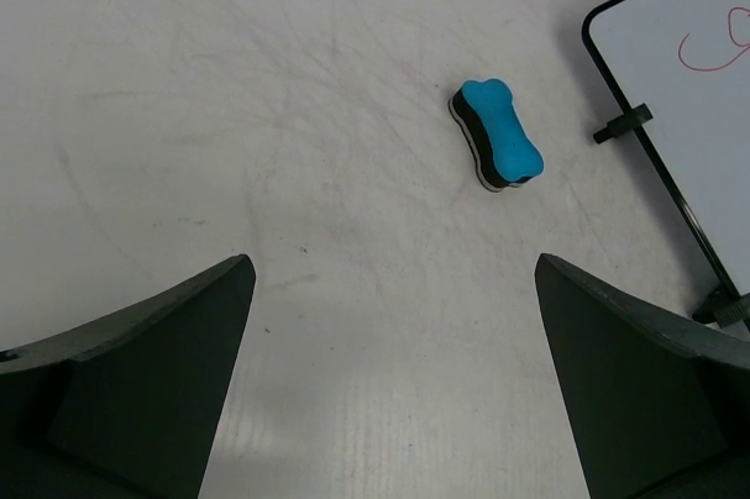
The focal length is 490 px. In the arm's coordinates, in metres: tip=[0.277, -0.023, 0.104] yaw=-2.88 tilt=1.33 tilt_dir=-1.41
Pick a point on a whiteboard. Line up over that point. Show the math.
Whiteboard: at (693, 45)
Spot straight below the gripper: (317, 325)
Gap right in the picture ≈ 0.253 m
Gap up in the picture ≈ 0.212 m
Picture right, in the arm's axes = (cos(yaw), sin(yaw)) = (cos(-2.88), sin(-2.88)) = (-0.966, -0.259)
Picture up, in the arm's axes = (-sin(yaw), cos(yaw)) = (0.259, -0.966)
Move = gap right × picture right + gap up × picture up = 0.253 × (-0.966, -0.259) + 0.212 × (0.259, -0.966) = (-0.189, -0.270) m
New position = tip + move = (0.277, -0.023) + (-0.189, -0.270) = (0.088, -0.293) m
Length of the move = √((-0.189)² + (-0.270)²) = 0.330 m
Already lined up (within 0.02 m)? 0.330 ≥ 0.02, so no
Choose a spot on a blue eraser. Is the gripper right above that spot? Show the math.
Blue eraser: at (509, 159)
Spot straight below the gripper: (317, 325)
Gap right in the picture ≈ 0.109 m
Gap up in the picture ≈ 0.105 m
Picture right, in the arm's axes = (cos(yaw), sin(yaw)) = (cos(-2.88), sin(-2.88)) = (-0.966, -0.259)
Picture up, in the arm's axes = (-sin(yaw), cos(yaw)) = (0.259, -0.966)
Move = gap right × picture right + gap up × picture up = 0.109 × (-0.966, -0.259) + 0.105 × (0.259, -0.966) = (-0.078, -0.130) m
New position = tip + move = (0.277, -0.023) + (-0.078, -0.130) = (0.199, -0.153) m
Length of the move = √((-0.078)² + (-0.130)²) = 0.152 m
Lined up (within 0.02 m)? 0.152 ≥ 0.02, so no
